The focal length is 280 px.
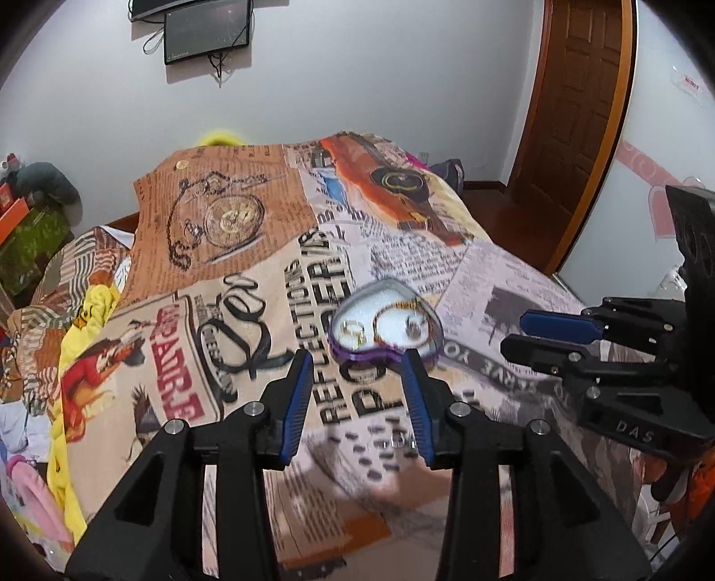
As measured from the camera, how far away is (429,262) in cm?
34.4

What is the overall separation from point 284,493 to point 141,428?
147 millimetres

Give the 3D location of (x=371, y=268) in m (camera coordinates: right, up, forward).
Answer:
(0.016, 0.024, 0.331)

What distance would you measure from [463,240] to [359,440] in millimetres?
318

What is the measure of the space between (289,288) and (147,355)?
179 millimetres

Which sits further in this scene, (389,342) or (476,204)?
(476,204)

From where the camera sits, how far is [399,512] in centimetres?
13.6

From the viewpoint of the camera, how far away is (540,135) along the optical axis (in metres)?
1.434

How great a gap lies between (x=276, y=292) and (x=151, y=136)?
4.324 ft

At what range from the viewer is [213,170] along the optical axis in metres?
0.510

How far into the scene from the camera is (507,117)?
60.98 inches

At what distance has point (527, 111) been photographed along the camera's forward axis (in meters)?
1.444

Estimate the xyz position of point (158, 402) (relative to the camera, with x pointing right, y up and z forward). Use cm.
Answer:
(-18.4, -10.6, 18.8)

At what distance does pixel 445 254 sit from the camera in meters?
0.359

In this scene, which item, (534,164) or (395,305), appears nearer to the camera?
(395,305)

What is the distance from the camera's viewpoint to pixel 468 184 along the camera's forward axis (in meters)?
1.911

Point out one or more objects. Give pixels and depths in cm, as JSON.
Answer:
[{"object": "newspaper-print bedspread", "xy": [250, 340], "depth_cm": 26.7}]

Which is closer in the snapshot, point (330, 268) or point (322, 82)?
point (330, 268)
